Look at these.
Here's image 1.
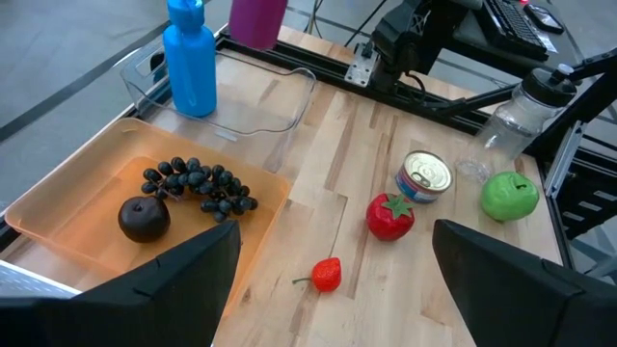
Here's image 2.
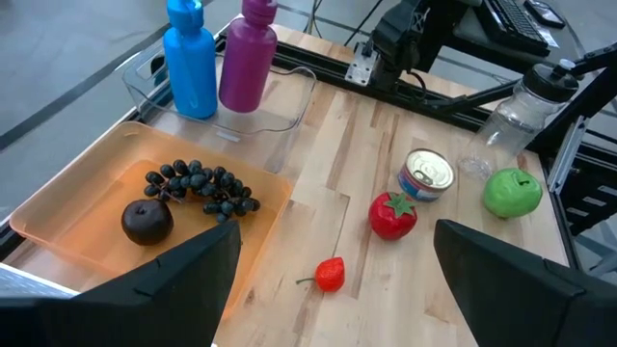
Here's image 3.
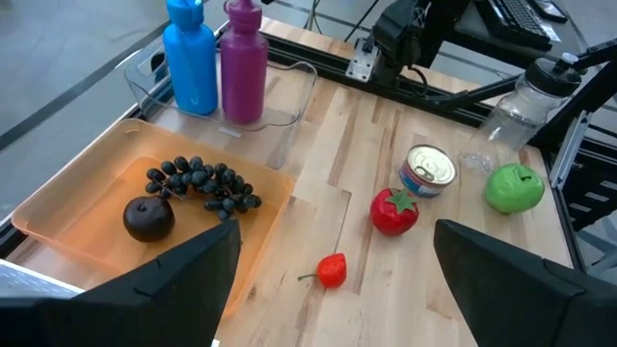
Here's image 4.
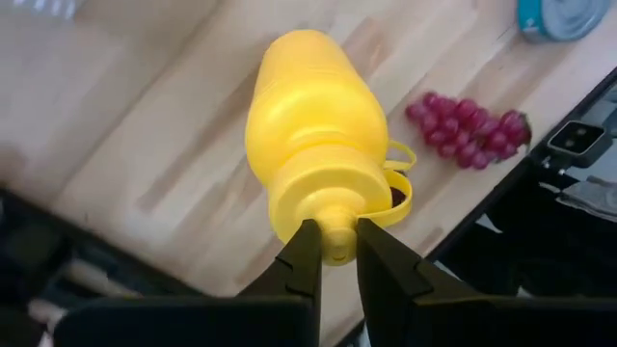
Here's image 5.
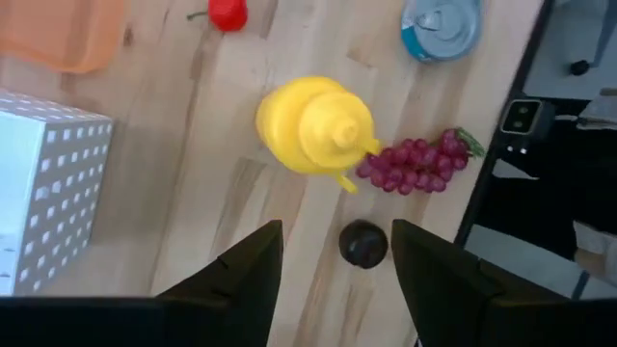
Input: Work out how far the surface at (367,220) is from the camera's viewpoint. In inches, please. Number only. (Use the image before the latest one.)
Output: 4.1
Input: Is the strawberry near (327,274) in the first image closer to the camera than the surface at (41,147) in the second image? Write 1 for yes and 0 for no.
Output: 1
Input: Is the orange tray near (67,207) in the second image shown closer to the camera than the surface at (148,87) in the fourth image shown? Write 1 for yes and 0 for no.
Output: 0
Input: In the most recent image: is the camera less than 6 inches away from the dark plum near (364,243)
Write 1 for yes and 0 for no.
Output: 0
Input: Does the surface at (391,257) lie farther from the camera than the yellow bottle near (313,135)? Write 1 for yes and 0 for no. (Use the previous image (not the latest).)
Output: 0
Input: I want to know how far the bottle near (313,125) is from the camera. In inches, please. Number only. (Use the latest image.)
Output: 7.0
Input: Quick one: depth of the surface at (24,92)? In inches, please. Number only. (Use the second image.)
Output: 67.5
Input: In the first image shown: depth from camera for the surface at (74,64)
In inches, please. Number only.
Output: 73.3
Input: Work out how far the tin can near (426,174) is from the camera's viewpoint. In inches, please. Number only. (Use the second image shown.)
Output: 19.8
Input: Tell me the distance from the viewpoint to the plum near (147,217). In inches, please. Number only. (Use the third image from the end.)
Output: 14.2
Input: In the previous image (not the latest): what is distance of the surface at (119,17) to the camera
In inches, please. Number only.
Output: 9.6
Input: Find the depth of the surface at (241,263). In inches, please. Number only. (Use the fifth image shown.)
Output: 2.8
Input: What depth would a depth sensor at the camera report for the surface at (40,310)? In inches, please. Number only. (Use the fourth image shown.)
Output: 12.1
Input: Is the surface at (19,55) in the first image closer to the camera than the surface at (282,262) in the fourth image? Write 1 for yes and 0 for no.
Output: 0
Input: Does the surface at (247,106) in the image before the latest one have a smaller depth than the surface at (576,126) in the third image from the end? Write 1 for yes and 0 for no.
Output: 1
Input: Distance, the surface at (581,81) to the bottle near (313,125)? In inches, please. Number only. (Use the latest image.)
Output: 74.7
